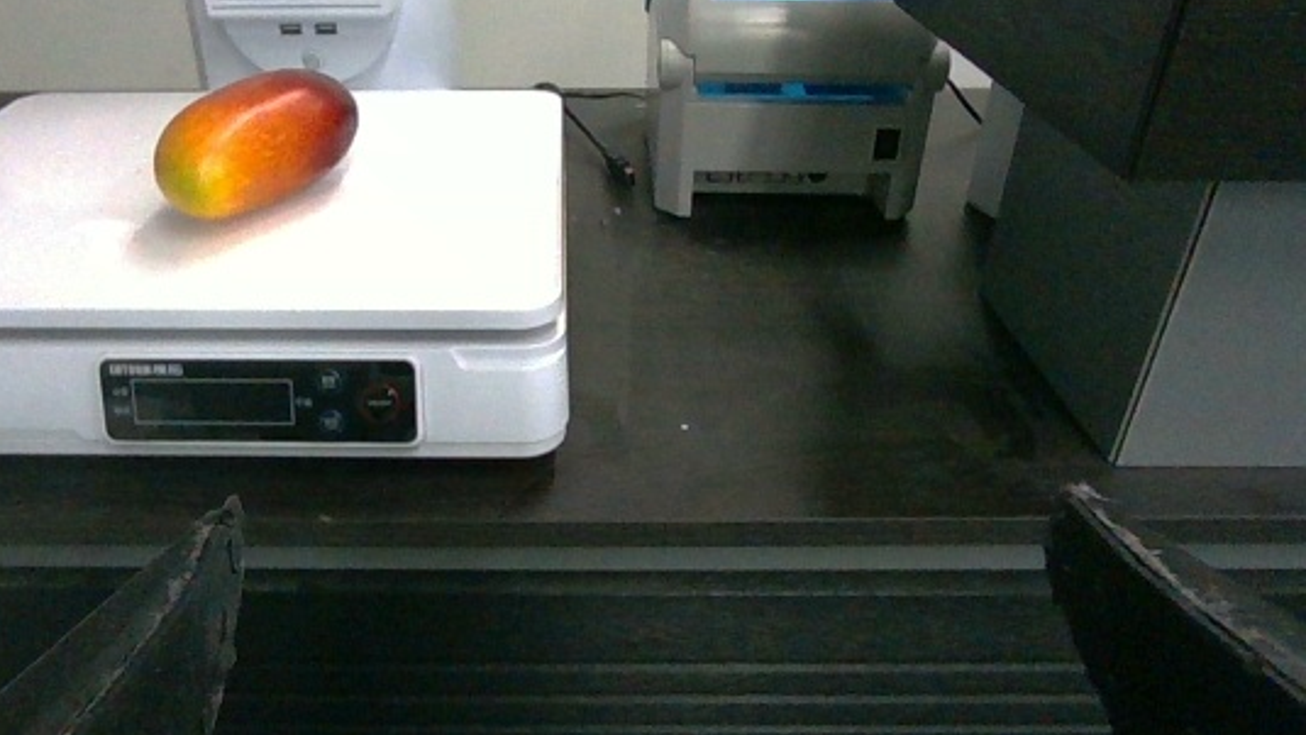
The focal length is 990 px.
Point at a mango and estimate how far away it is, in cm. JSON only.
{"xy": [262, 135], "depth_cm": 44.5}
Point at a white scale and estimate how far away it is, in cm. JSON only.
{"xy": [218, 335], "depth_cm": 40.0}
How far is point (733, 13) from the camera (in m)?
0.604
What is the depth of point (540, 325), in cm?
41.0
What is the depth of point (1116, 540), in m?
0.088
